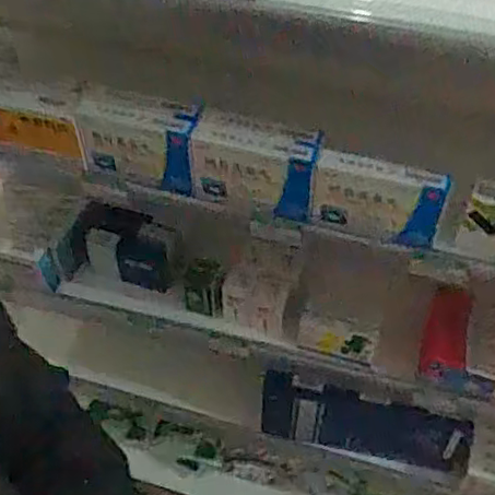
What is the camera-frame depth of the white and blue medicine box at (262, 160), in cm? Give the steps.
Opposite edges: (190, 152), (312, 180)
Actual span parallel to the image plane: about 13.3 cm
Apparent span = sqrt((312 - 190)^2 + (180 - 152)^2) = 125 px
Focal length: about 660 px
Depth = focal length * actual span / apparent span = 660 * 13.3 / 125 = 70.2 cm
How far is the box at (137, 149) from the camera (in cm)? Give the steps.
Opposite edges: (77, 129), (190, 151)
Actual span parallel to the image plane: about 12.7 cm
Apparent span = sqrt((190 - 77)^2 + (151 - 129)^2) = 115 px
Depth = focal length * actual span / apparent span = 660 * 12.7 / 115 = 72.9 cm
